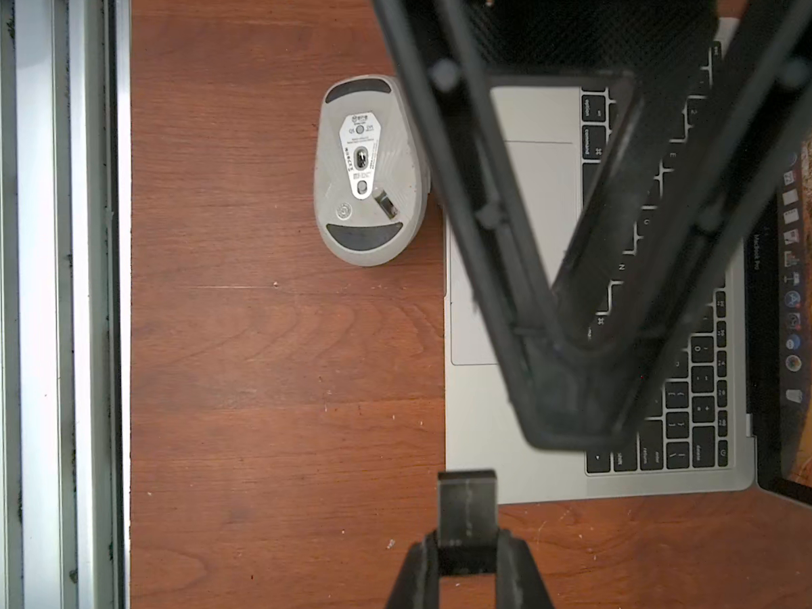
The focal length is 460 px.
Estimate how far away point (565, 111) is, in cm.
30.1
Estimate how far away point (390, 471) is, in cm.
29.9
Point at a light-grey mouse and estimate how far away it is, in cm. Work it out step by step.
Pixel: (372, 169)
Endpoints: (371, 75), (371, 265)
Apparent size = 265 − 75 = 190 px
Real size ≈ 10.1 cm
Depth = focal length × real size ÷ apparent size = 460 × 10.1 ÷ 190 = 24.5 cm
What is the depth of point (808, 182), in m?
0.278
